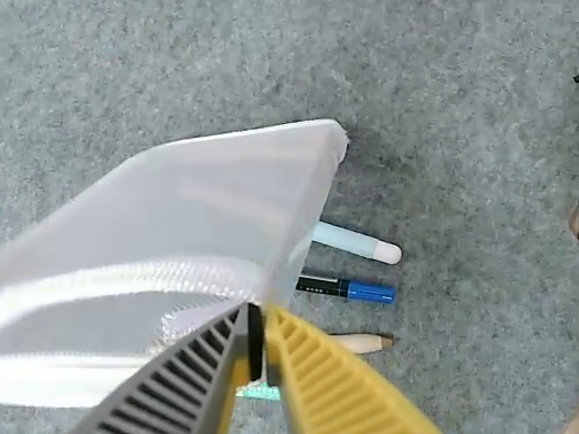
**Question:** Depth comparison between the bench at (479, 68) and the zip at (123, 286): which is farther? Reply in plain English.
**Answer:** The more distant is the bench.

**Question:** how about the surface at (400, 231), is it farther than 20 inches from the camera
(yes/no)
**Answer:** No.

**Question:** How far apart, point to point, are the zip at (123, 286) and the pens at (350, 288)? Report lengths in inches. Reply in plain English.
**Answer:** Looks like 7.1 inches.

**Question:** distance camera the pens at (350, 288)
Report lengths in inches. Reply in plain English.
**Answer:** 11.5 inches.

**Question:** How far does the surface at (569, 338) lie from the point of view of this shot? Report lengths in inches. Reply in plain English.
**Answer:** The surface at (569, 338) sits about 10.8 inches away.

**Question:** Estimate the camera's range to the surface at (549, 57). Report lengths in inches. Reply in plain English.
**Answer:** 12.0 inches.

